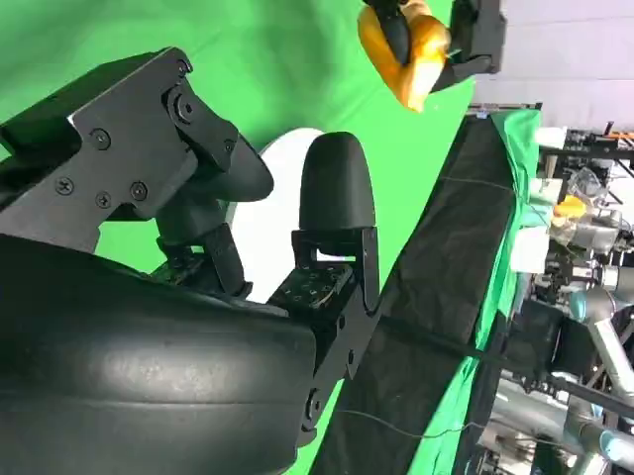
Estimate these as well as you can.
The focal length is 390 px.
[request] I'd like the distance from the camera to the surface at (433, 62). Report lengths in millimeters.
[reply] Approximately 272 millimeters.
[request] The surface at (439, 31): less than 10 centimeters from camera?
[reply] No.
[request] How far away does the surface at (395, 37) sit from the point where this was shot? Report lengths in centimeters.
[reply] That's 27.0 centimeters.
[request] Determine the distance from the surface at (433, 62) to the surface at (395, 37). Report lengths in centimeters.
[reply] 3.2 centimeters
